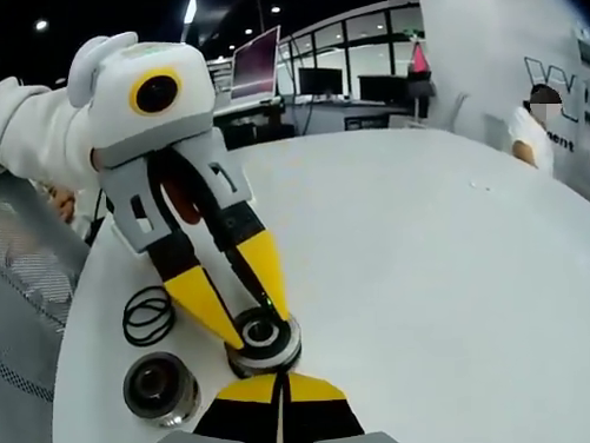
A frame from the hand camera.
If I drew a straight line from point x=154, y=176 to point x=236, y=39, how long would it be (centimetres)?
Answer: Best guess: 501.3 cm.
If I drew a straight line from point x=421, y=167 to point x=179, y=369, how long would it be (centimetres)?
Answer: Best guess: 46.0 cm.
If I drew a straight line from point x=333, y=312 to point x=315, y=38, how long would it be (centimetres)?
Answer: Best guess: 474.2 cm.
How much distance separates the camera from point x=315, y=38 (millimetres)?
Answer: 3522 mm from the camera.
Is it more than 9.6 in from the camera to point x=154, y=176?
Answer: no
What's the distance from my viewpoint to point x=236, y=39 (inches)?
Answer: Point x=236, y=39 sits about 144.5 in away.
